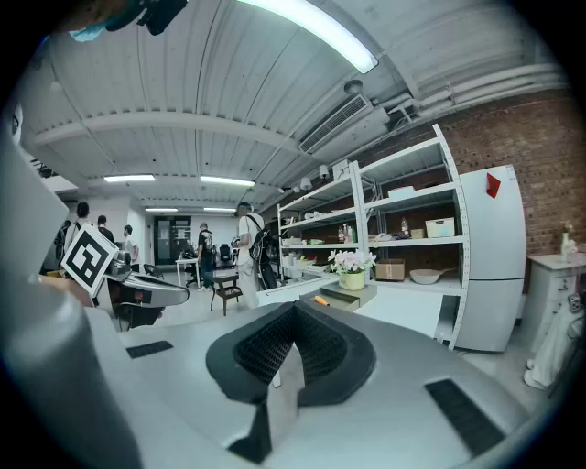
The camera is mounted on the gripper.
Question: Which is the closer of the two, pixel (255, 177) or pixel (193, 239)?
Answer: pixel (255, 177)

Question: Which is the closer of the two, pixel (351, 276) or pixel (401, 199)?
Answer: pixel (351, 276)

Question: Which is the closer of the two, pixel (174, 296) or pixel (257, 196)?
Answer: pixel (174, 296)

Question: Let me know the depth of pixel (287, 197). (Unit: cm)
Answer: 410

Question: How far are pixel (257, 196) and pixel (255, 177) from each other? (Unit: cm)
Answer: 157

